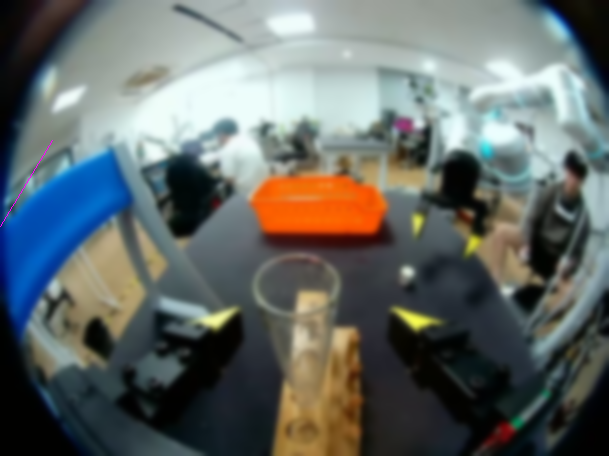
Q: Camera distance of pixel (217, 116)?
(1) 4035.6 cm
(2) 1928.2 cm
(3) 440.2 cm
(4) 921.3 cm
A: 3
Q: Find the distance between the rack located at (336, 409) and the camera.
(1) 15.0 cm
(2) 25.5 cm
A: 1
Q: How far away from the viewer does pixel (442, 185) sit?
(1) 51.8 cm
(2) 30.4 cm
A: 2
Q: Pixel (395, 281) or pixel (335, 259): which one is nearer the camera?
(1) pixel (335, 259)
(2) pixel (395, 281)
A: 2
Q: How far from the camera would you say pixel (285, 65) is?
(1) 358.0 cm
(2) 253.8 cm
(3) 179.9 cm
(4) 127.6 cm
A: 1
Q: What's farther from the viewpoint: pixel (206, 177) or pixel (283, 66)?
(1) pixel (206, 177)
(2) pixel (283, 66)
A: 2
